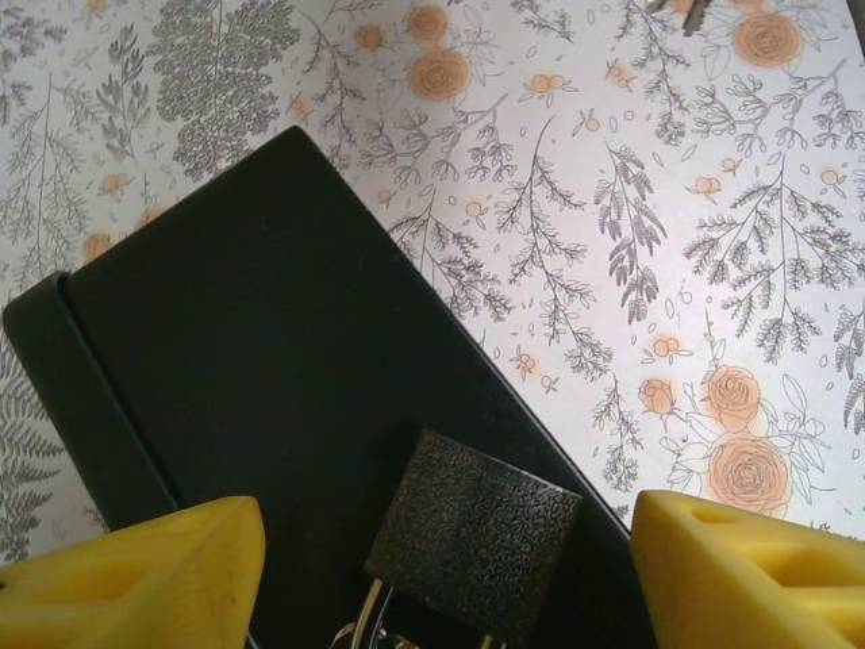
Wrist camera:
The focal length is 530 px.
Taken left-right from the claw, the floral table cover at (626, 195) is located 10.7 centimetres to the right.
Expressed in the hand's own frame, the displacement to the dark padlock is 0.5 centimetres to the right, 0.1 centimetres down and 0.2 centimetres back.
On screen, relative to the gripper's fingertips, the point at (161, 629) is lower.
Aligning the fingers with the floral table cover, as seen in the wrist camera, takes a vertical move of 0.7 centimetres up.
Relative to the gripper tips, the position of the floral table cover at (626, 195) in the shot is higher.
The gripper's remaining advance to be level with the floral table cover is 23.8 centimetres.
